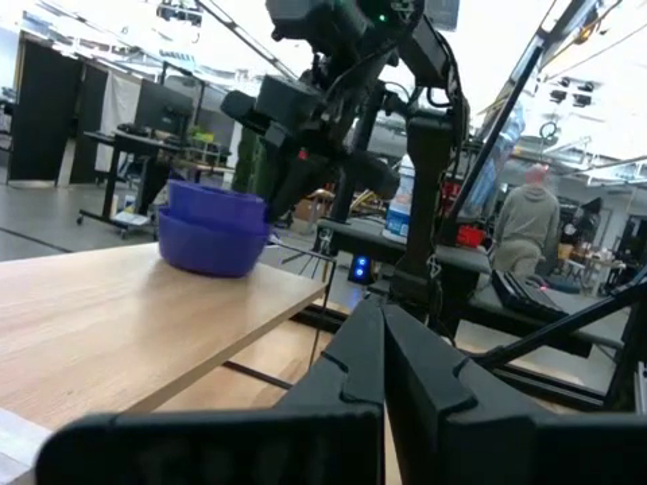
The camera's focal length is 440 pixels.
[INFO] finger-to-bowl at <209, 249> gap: 35.2 centimetres
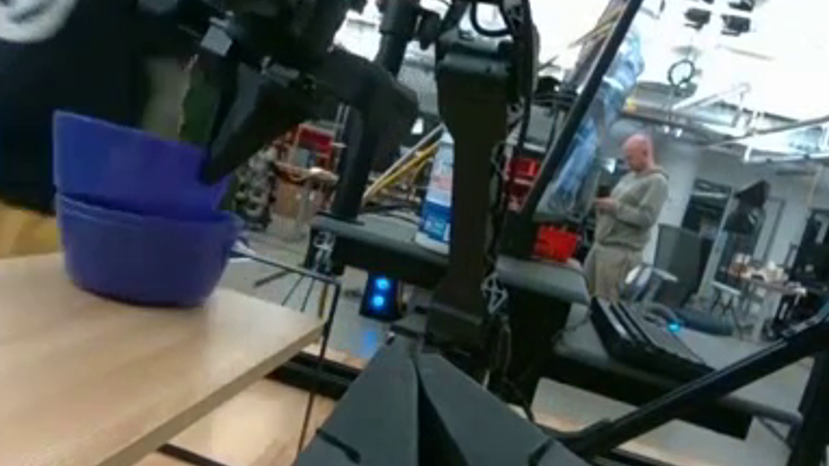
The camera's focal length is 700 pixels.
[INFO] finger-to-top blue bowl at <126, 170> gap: 35.5 centimetres
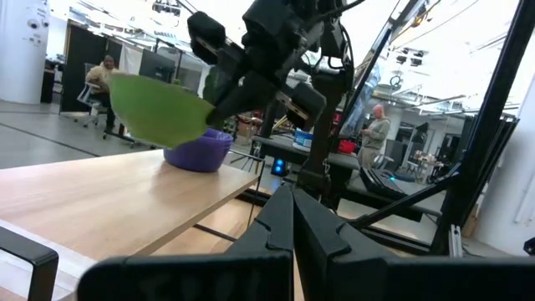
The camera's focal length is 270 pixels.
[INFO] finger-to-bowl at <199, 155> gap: 34.9 centimetres
